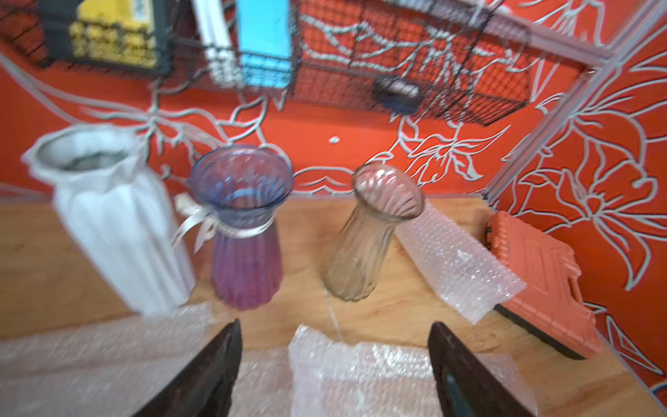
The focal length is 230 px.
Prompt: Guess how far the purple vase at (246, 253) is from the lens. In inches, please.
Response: 10.8 in.

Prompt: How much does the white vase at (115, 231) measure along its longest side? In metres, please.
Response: 0.236 m.

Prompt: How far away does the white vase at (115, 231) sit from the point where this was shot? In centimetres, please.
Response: 21.3 cm.

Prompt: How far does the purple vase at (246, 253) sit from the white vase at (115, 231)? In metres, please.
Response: 0.119 m.

